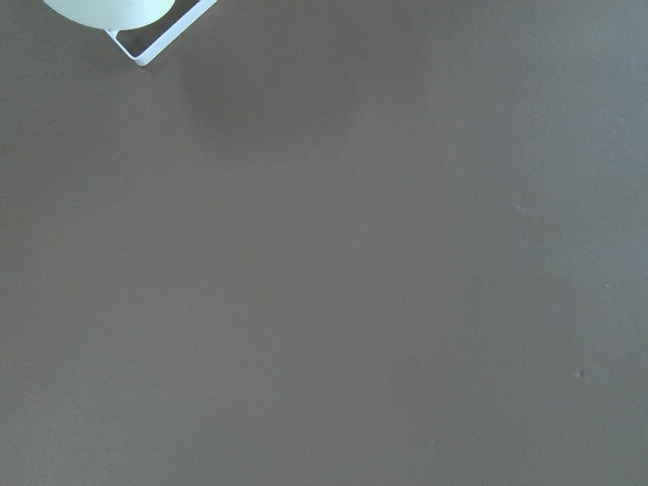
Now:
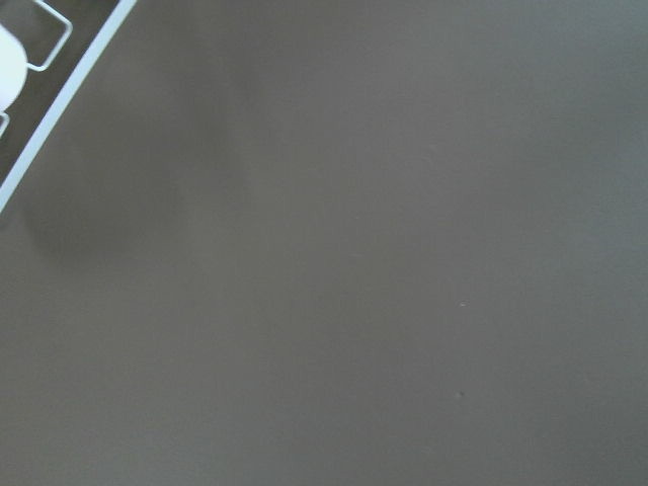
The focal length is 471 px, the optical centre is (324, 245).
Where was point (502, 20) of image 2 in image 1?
out of view
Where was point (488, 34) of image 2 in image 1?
out of view
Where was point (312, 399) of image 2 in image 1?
[364, 337]
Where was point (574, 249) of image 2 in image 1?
out of view
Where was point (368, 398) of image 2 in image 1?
[423, 345]
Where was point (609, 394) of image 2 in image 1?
out of view
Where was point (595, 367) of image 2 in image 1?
out of view
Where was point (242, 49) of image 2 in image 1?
out of view
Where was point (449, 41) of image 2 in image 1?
out of view
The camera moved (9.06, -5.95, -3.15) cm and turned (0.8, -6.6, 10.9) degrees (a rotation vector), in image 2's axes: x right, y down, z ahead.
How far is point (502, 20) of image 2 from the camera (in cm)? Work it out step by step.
Same point in image 1: out of view, so can't triangulate
Depth by eye ≈ 35.2 cm
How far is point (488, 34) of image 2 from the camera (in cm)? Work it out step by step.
Same point in image 1: out of view, so can't triangulate
Depth by eye ≈ 35.3 cm
